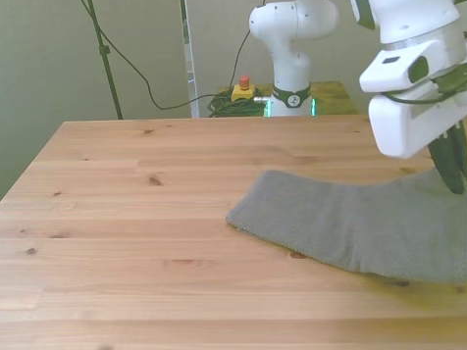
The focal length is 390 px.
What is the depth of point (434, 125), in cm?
45.5
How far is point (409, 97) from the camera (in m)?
0.425
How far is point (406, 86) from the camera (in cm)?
41.2
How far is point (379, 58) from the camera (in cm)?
46.4
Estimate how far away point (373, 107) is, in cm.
44.6
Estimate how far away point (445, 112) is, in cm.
46.3
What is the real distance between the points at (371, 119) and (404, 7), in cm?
12.6
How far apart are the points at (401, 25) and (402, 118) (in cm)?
10.3
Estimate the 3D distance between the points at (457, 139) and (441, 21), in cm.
15.8
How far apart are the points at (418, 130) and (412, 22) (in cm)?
12.1
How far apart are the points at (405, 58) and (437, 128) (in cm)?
9.9
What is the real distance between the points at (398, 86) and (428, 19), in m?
0.081
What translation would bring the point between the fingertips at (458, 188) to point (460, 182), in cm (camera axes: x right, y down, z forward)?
-0.7, -0.9, -1.7
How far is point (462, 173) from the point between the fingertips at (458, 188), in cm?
2.6
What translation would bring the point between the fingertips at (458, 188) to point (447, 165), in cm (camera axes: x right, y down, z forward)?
-2.7, -3.3, -2.3
